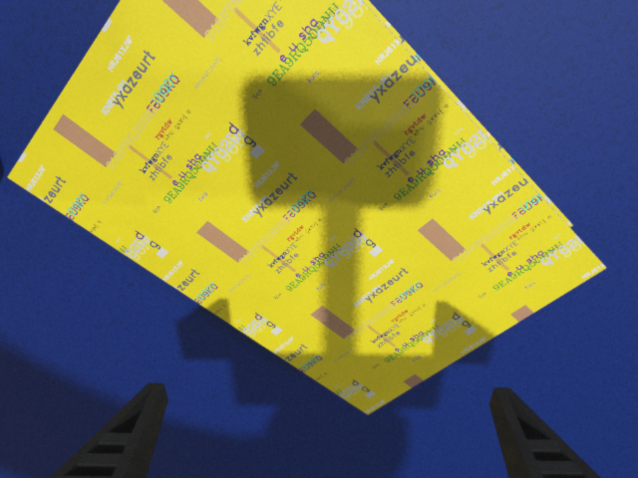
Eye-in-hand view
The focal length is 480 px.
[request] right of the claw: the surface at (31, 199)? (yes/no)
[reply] No.
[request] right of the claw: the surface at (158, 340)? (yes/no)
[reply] No.
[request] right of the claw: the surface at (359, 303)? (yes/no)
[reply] Yes.
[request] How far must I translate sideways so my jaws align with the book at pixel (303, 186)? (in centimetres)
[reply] 1.0 centimetres to the left.
